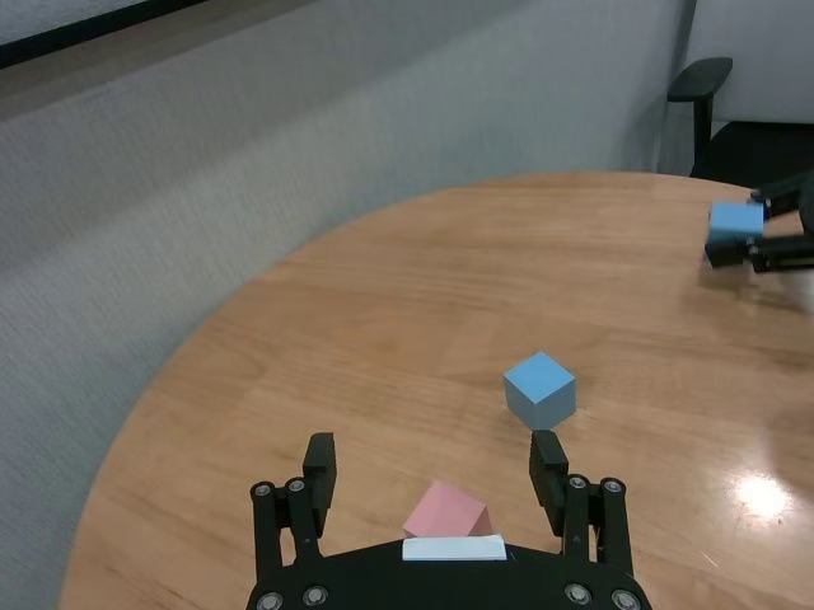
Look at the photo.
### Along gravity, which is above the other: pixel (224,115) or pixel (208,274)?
pixel (224,115)

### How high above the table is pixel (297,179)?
64 mm

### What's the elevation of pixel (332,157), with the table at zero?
65 mm

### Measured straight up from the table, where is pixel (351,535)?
0 mm

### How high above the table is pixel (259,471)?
0 mm

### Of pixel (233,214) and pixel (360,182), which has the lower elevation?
pixel (360,182)

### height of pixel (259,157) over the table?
104 mm

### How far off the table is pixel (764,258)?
44 mm

